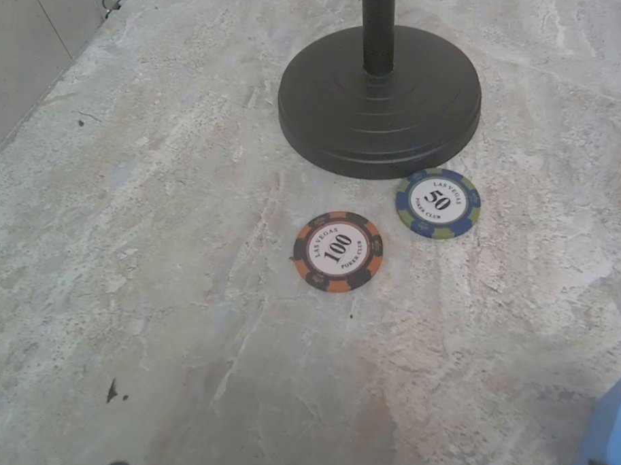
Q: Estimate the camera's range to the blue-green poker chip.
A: around 0.212m
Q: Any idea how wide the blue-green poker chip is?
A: around 0.039m
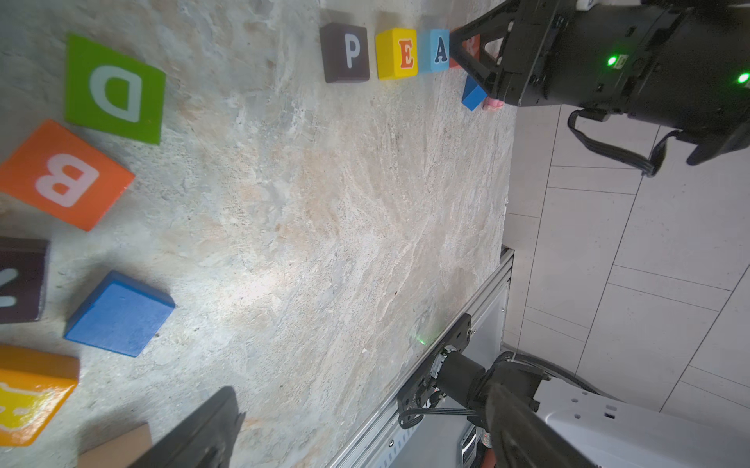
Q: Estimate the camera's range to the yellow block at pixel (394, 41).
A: around 0.188m
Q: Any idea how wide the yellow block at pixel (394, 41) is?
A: around 0.032m
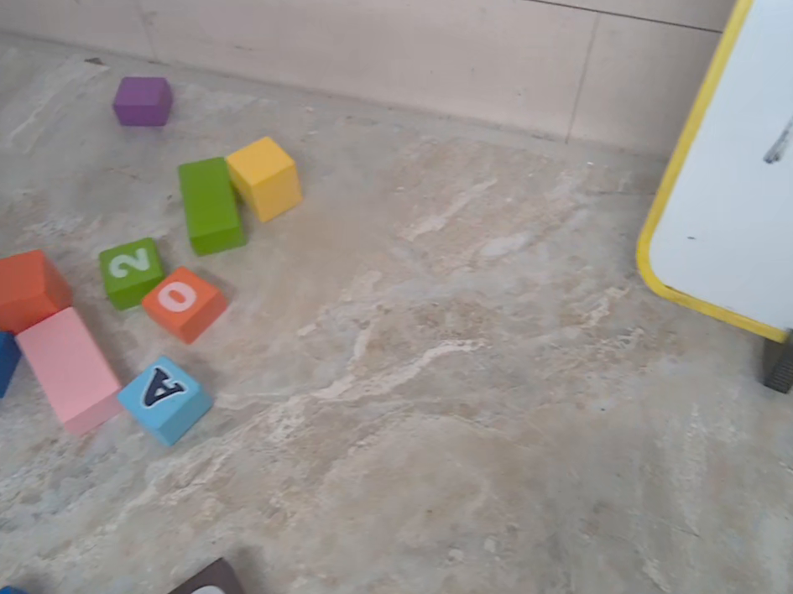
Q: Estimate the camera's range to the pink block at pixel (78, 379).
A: around 0.280m
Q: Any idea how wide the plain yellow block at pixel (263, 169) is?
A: around 0.038m
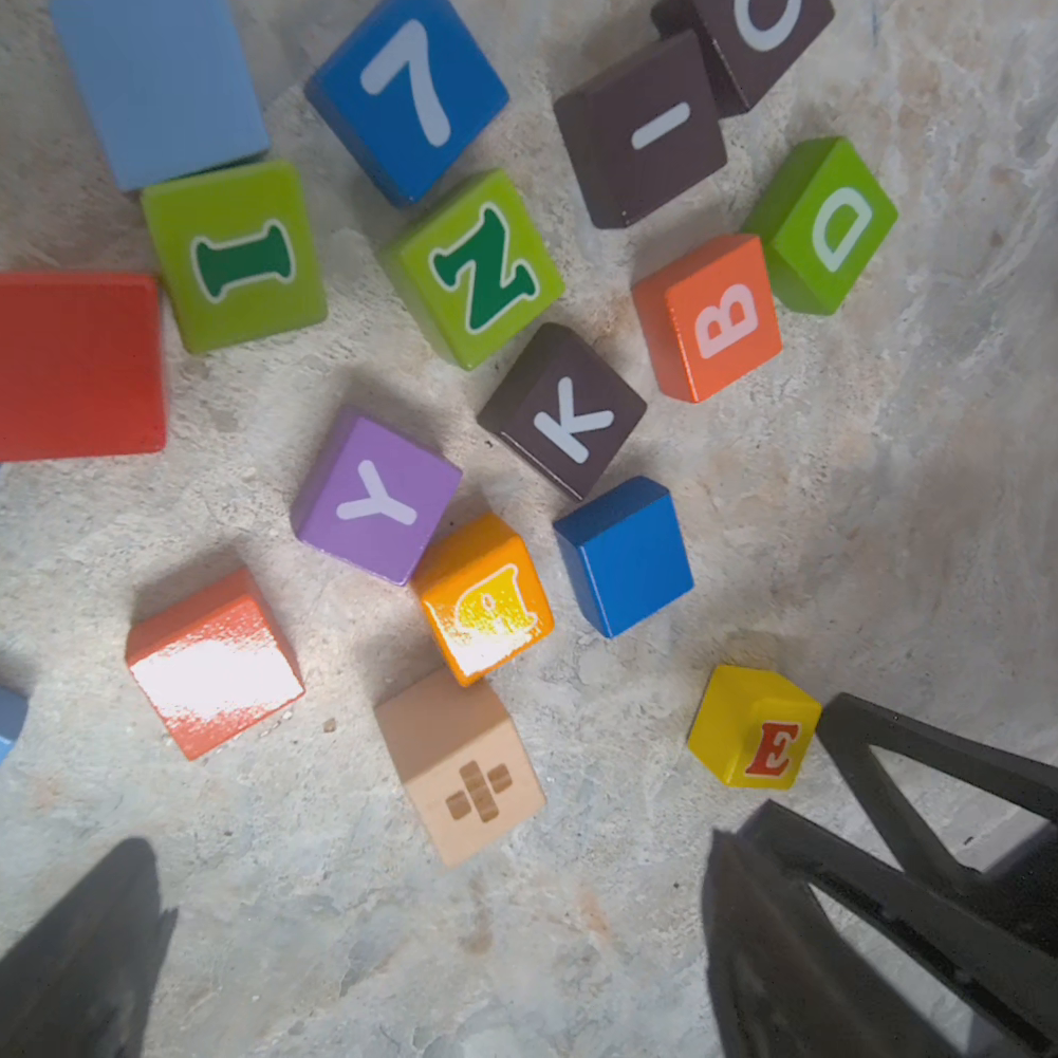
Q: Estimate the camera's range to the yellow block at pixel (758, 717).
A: around 0.213m
